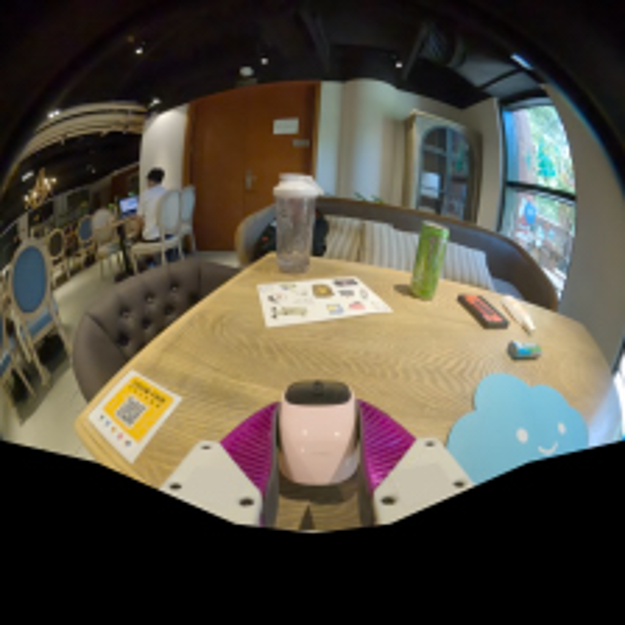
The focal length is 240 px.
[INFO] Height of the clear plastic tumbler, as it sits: 0.205 m.
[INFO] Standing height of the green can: 0.141 m.
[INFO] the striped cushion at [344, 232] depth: 1.358 m.
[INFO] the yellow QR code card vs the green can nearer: The yellow QR code card.
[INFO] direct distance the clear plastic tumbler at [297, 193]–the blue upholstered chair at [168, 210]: 2.420 m.
